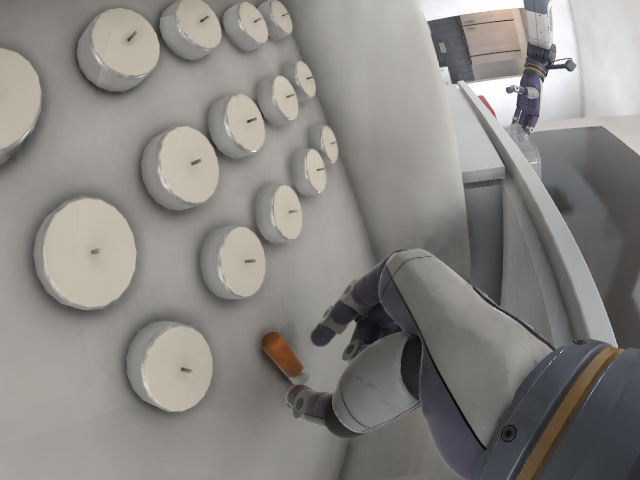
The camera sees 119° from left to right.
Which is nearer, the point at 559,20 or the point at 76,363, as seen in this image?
the point at 76,363

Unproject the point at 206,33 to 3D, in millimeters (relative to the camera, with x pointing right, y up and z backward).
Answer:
(-62, 113, -134)

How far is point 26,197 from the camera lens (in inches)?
2.71

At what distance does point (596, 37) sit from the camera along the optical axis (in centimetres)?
151.4

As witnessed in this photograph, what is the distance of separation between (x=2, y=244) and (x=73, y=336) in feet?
0.133

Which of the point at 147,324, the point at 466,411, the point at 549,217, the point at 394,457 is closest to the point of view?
the point at 466,411

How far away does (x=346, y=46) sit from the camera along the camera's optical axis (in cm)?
26.0

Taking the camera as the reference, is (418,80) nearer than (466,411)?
No

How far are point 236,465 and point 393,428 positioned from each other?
19.7 centimetres

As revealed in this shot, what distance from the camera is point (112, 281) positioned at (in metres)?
0.086

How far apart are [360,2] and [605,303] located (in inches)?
24.48

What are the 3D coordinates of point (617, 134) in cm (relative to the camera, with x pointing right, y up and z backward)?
(171.9, 61.0, -110.5)

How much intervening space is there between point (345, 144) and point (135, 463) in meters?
0.330

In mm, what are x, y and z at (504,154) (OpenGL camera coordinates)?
(252, 117, -356)

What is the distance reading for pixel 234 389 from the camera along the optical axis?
0.493 ft

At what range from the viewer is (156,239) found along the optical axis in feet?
0.397

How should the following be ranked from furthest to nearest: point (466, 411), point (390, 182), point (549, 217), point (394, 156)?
point (390, 182) → point (394, 156) → point (549, 217) → point (466, 411)

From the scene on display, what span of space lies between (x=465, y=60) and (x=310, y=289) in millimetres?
5128

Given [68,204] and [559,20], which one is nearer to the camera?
[68,204]

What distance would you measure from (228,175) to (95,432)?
0.478 ft

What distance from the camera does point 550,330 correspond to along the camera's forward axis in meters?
0.169

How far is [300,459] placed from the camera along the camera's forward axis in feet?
0.638

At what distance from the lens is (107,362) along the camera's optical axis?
0.296 ft
